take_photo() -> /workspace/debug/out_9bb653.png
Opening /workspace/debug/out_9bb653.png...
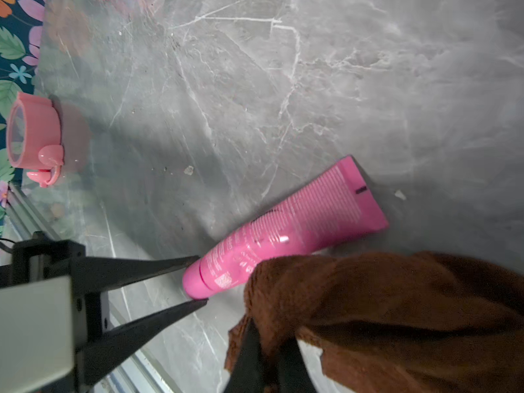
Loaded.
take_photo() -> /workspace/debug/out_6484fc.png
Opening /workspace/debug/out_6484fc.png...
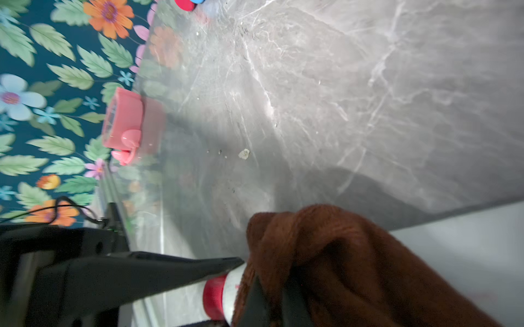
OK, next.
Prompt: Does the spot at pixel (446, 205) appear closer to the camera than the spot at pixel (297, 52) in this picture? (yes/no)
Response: yes

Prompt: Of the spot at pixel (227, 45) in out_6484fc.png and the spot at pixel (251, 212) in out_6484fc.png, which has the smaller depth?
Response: spot at pixel (251, 212) in out_6484fc.png

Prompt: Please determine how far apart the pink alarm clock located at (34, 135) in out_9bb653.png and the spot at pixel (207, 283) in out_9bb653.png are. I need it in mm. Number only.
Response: 397

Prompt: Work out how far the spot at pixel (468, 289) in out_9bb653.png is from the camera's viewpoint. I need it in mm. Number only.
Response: 109

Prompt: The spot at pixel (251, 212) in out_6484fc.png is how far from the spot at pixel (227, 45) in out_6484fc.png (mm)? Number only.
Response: 165

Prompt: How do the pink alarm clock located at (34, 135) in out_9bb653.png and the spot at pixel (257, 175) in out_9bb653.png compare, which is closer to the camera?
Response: spot at pixel (257, 175) in out_9bb653.png

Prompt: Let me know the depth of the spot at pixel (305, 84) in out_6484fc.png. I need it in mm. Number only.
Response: 124

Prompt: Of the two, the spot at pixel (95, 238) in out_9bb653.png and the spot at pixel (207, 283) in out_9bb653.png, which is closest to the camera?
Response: spot at pixel (207, 283) in out_9bb653.png

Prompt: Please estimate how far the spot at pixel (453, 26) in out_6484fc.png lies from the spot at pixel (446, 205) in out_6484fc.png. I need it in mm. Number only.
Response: 72

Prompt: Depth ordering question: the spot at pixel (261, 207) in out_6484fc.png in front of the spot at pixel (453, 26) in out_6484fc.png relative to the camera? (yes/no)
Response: no

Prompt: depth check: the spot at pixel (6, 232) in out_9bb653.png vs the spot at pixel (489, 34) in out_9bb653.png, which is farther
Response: spot at pixel (6, 232) in out_9bb653.png

